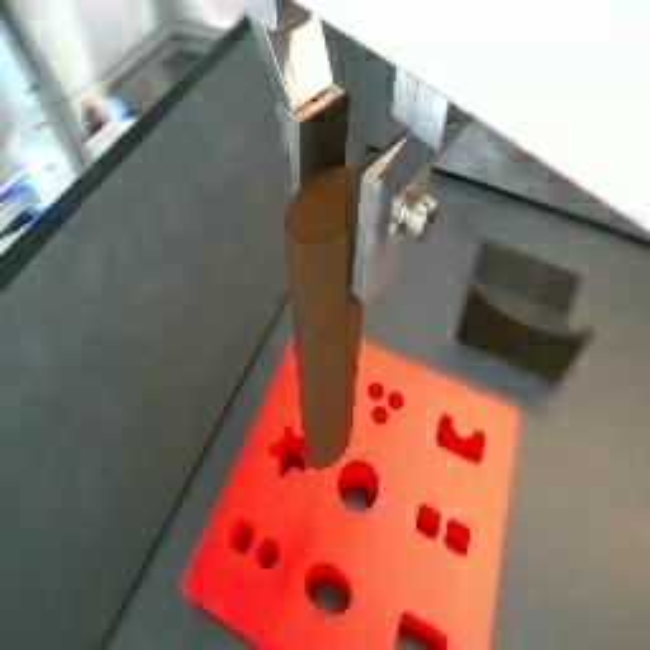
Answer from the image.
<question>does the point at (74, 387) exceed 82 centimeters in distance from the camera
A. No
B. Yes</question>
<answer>A.</answer>
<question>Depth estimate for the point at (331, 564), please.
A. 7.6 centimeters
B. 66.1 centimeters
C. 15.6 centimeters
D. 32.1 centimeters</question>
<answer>D.</answer>
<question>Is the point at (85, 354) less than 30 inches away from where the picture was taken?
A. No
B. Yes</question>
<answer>B.</answer>
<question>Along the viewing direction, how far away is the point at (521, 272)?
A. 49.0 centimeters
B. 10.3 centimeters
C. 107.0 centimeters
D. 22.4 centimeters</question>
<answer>A.</answer>
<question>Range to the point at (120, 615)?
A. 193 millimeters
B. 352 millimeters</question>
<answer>B.</answer>
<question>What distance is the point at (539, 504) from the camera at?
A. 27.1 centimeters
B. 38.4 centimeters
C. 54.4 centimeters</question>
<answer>B.</answer>
